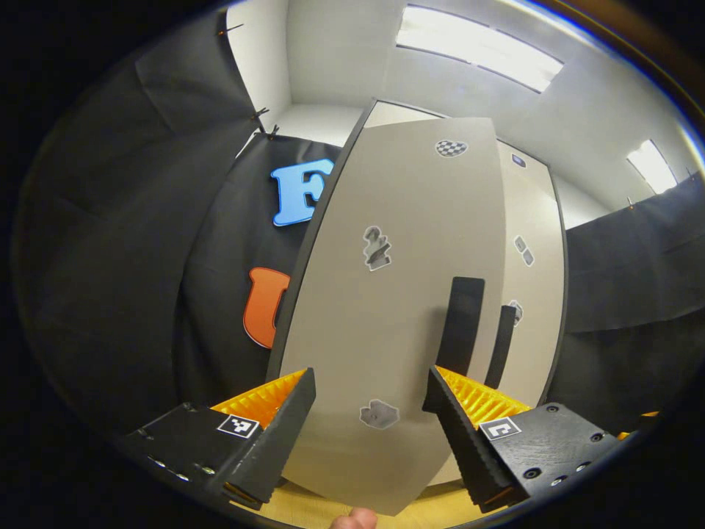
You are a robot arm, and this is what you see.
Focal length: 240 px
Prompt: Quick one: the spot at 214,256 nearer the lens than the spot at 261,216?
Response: Yes

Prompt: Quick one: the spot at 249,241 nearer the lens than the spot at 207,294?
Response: No

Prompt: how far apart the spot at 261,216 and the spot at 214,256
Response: Roughly 25.1 centimetres

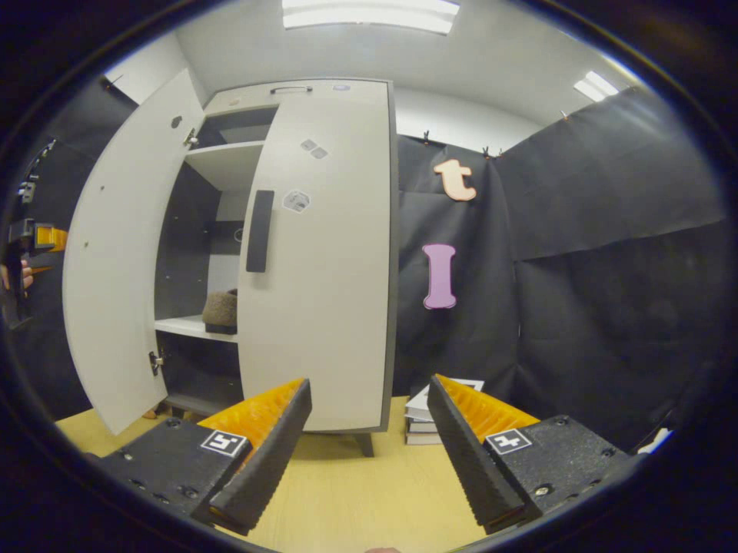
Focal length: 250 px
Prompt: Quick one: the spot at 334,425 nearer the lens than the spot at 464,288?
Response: Yes

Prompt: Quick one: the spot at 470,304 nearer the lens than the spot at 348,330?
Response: No

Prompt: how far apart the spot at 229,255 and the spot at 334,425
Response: Roughly 61.3 centimetres

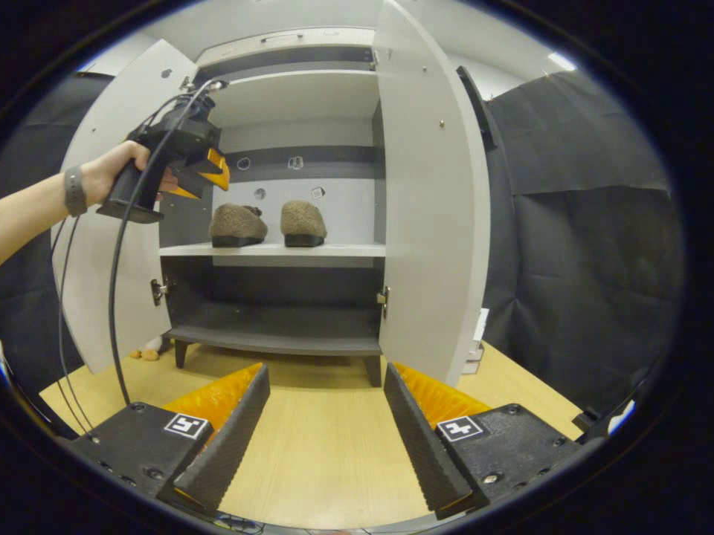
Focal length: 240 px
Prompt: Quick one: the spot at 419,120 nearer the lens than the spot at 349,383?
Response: Yes

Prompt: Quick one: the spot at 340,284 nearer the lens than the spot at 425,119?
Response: No

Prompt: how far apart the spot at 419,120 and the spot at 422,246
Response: Roughly 16.0 centimetres

